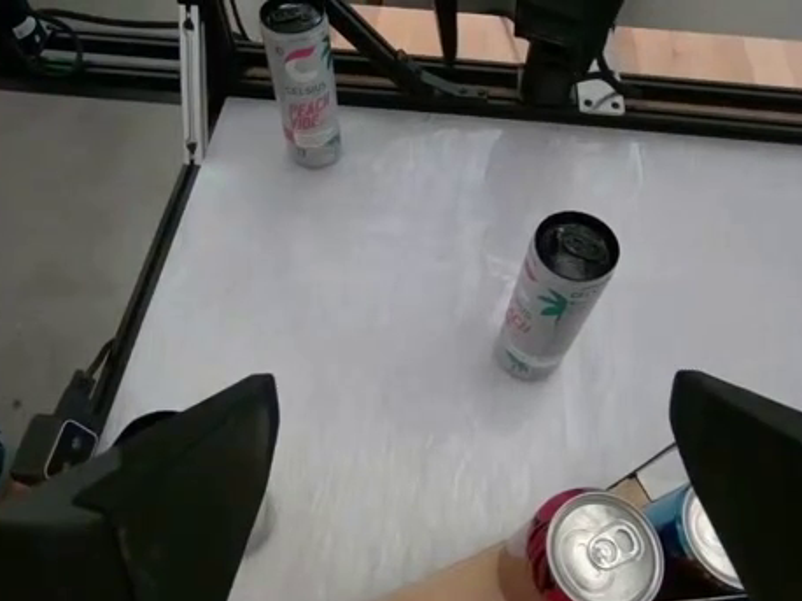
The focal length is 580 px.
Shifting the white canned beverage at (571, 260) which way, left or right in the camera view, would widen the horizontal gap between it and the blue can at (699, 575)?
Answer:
Left
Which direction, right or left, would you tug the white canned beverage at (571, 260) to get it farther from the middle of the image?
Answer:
Right
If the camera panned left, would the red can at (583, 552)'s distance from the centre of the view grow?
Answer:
Yes
